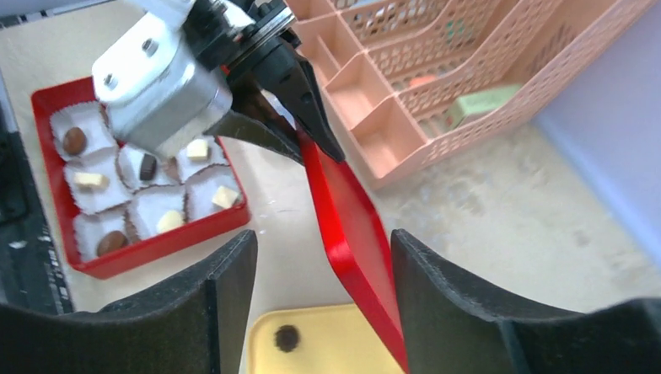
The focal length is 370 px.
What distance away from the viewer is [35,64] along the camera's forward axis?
54.3 centimetres

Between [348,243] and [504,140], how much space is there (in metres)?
0.494

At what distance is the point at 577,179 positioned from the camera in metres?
0.570

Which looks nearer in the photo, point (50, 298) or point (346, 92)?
point (50, 298)

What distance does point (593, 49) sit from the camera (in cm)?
45.5

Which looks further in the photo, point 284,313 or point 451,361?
point 284,313

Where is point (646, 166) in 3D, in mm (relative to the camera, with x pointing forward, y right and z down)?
(507, 438, -29)

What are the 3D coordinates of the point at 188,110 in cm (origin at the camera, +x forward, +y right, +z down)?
(13.8, -5.4, -2.9)

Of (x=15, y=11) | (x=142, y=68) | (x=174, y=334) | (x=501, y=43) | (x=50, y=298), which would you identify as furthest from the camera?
(x=15, y=11)

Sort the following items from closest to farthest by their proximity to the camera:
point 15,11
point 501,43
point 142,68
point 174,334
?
point 174,334
point 142,68
point 501,43
point 15,11

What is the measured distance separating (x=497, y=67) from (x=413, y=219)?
0.893 ft

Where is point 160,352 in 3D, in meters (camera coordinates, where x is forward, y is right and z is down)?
(0.061, -0.029, 0.028)

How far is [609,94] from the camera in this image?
512 millimetres

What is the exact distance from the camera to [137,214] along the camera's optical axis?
1.489ft

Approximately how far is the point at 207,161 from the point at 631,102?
0.573m

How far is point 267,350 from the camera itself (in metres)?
0.413

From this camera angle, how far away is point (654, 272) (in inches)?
20.36

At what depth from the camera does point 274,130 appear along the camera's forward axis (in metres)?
0.235

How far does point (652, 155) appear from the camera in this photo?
495 mm

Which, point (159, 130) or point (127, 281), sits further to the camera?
point (127, 281)

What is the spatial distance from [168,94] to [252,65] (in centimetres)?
6.5

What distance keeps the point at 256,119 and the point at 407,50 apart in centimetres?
40.6

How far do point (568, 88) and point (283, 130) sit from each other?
517 millimetres
